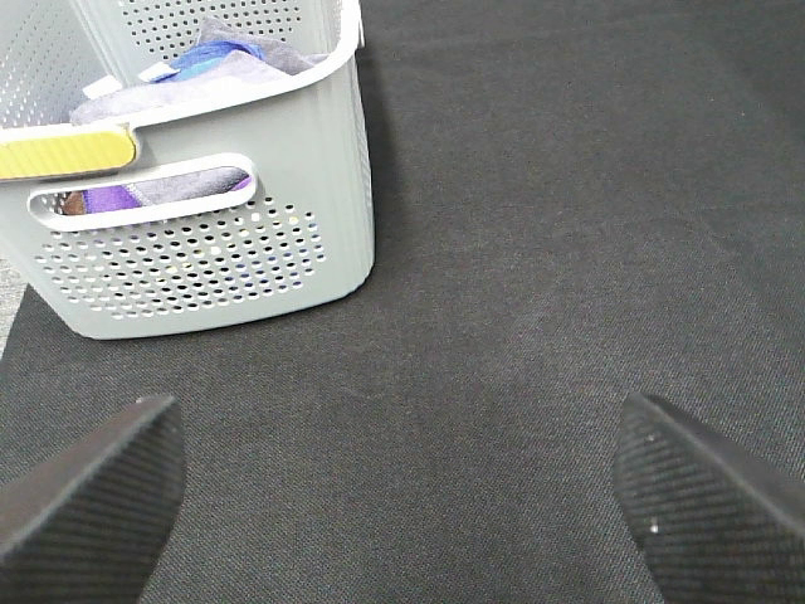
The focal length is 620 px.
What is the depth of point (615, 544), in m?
0.327
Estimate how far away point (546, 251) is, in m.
0.457
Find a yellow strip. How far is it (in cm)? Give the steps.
Location: (63, 152)
Edges: (65, 132), (69, 173)
Size in pixels = sqrt((69 - 65)^2 + (173 - 132)^2) = 41 px
Real size ≈ 2.0 cm
Distance from the camera = focal length * real size / size in pixels = 620 * 2.0 / 41 = 30.2 cm
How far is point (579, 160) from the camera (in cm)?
51.7
